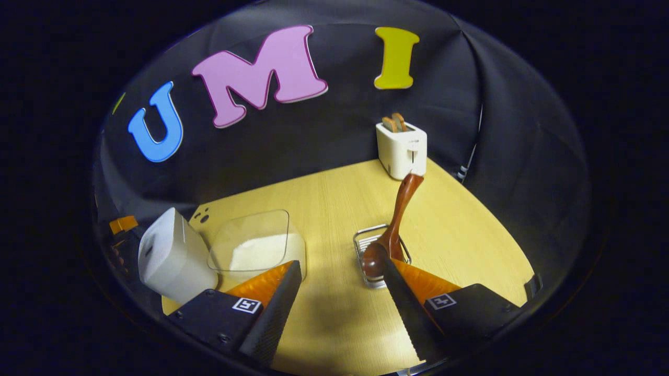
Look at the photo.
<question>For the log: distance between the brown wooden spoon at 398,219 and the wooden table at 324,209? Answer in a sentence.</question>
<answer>As the crow flies, the brown wooden spoon at 398,219 to the wooden table at 324,209 is 268 mm.</answer>
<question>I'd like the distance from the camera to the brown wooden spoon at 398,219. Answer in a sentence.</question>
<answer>The distance from the camera to the brown wooden spoon at 398,219 is 238 mm.</answer>
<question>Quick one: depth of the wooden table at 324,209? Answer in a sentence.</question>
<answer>The wooden table at 324,209 has a depth from the camera of 475 mm.</answer>
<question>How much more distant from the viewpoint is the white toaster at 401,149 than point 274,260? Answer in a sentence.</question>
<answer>Subtracting the depth of point 274,260 from that of the white toaster at 401,149 gives 108 mm.</answer>
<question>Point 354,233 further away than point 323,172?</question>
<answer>no</answer>
